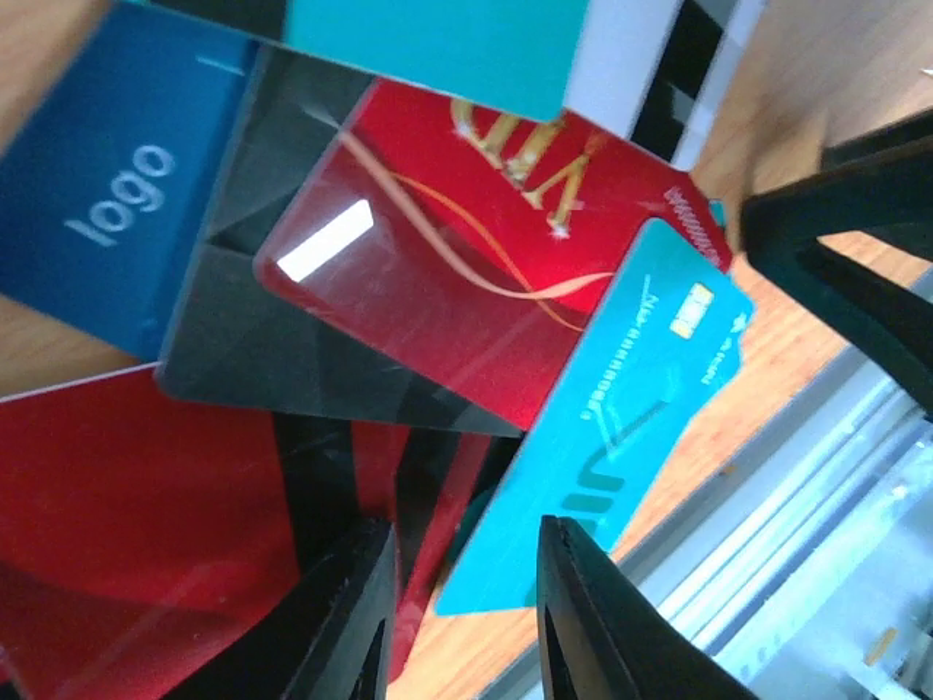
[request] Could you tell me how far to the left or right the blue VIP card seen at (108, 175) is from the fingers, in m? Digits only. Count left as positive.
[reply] 0.04
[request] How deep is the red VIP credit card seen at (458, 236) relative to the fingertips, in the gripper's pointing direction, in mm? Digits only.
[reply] 6
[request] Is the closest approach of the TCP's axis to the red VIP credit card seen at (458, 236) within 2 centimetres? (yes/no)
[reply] no
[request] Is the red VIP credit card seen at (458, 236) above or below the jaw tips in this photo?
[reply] above
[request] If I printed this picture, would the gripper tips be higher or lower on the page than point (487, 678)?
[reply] higher
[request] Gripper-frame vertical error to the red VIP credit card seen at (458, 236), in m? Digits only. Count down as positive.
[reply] -0.05
